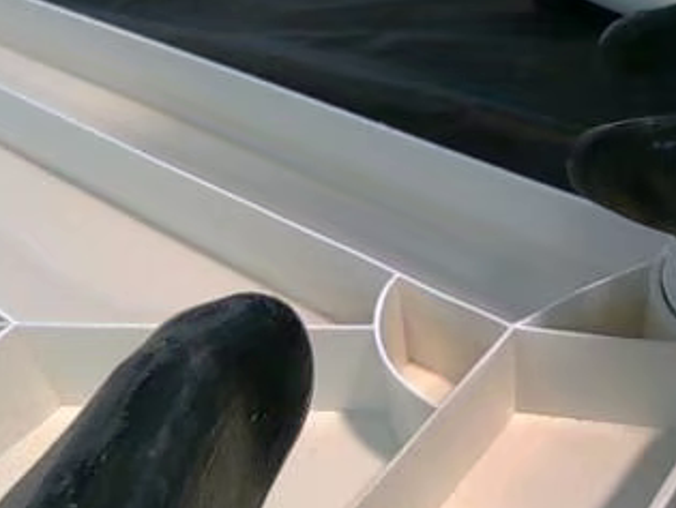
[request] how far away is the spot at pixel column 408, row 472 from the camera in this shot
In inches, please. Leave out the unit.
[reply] 7.5
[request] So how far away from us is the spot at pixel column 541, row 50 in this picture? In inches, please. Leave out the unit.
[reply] 14.4
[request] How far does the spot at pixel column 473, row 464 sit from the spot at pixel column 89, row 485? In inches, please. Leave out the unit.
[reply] 6.0
